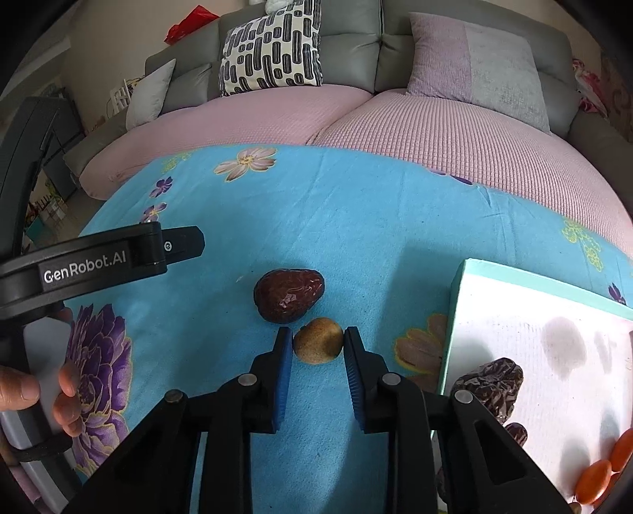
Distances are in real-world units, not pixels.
Q1. What is the direct line distance between the point at (255,369) and the point at (313,144)?
A1. 14 inches

Q2. What's farther from the viewpoint: the point at (180,217) or the point at (313,144)?
A2. the point at (313,144)

Q3. From where this photo was taken, how far away is the point at (255,369)?
A3. 3 inches

